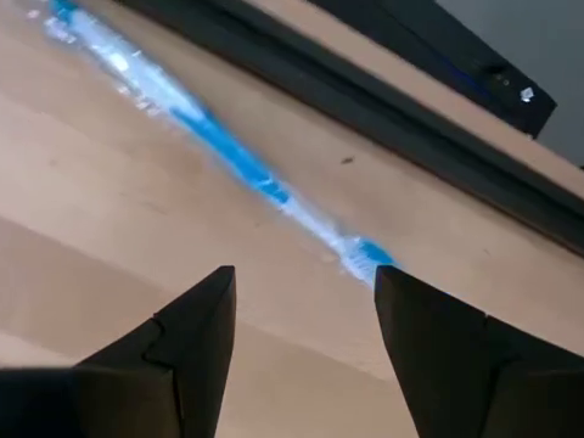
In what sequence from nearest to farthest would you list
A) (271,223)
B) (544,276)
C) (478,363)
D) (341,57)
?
(478,363)
(341,57)
(271,223)
(544,276)

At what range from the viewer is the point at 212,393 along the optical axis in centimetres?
7.9

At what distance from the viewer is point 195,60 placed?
160 mm

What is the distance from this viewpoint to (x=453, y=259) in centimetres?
19.5

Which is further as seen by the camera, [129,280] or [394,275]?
[129,280]

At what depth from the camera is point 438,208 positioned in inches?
7.43

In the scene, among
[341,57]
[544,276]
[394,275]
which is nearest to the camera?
[394,275]

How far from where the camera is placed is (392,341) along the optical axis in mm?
96

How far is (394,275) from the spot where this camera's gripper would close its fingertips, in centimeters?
2.3

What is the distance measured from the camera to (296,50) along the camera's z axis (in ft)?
0.49

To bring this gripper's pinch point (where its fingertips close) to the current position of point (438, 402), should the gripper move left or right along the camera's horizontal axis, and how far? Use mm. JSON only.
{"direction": "right", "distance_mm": 22}

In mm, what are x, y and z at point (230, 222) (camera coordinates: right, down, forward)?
(-27, 1, 174)

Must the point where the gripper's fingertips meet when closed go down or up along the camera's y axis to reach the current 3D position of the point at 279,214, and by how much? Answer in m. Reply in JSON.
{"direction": "up", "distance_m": 0.020}

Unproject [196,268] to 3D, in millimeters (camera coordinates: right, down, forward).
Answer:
(-43, 22, 175)

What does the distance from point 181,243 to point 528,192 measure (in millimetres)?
156

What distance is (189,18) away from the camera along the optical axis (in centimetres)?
14.4

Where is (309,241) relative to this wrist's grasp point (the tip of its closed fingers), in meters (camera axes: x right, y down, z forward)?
(0.002, -0.008, 0.072)

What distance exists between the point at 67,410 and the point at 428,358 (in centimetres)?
6.6

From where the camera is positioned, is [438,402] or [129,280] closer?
[438,402]

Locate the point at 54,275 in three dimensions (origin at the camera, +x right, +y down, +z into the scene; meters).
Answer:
(-0.103, 0.024, 0.165)

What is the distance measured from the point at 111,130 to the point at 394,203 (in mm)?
128

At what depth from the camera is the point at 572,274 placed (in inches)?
8.14

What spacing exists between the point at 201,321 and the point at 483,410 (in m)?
0.05

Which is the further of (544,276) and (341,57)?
(544,276)

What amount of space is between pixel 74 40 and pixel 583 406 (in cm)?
18.4

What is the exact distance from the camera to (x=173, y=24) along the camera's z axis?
0.15m

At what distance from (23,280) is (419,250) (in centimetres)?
17.8
